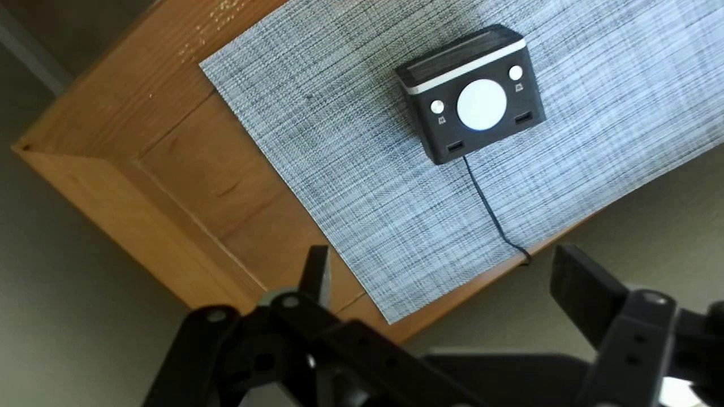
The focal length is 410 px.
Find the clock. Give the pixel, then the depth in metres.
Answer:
[475,98], 0.330 metres

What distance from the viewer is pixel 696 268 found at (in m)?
0.442

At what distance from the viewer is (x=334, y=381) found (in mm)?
96

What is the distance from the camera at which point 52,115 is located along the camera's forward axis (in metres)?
0.392

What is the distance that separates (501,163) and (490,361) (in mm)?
358

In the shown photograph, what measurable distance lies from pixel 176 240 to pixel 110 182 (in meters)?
0.085

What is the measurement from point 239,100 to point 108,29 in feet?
2.751

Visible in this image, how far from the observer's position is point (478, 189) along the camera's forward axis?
16.70 inches

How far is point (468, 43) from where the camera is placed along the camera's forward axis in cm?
35.2

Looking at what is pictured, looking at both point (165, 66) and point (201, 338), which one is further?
point (165, 66)

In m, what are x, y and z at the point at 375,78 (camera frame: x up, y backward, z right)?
(0.120, -0.389, 0.010)

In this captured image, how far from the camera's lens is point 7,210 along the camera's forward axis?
0.592 metres

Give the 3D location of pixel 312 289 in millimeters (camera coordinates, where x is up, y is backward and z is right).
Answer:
(-25, -126, -16)

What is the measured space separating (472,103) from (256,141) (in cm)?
20.6

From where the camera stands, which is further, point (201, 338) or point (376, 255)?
point (376, 255)

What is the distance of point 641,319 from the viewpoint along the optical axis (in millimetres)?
103

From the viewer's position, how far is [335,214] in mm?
438

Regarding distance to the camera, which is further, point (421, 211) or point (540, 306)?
point (540, 306)
